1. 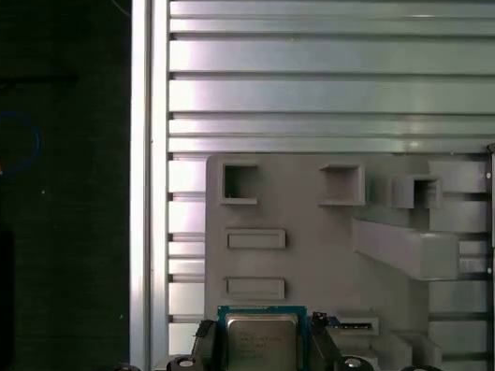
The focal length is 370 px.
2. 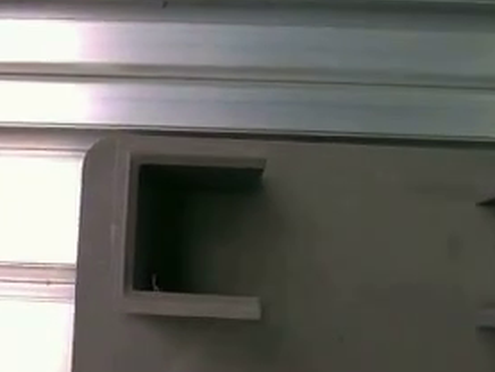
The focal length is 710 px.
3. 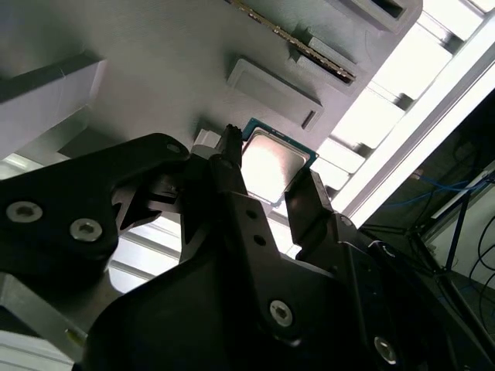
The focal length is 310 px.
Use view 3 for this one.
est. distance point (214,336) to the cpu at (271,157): 98mm
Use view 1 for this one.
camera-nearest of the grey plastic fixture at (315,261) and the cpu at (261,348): The cpu
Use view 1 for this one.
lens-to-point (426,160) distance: 369mm
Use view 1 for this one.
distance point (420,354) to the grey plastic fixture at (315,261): 125mm
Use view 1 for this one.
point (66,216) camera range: 1192mm
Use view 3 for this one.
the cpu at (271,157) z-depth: 149mm
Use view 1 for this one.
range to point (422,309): 361mm
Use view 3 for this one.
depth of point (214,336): 63mm
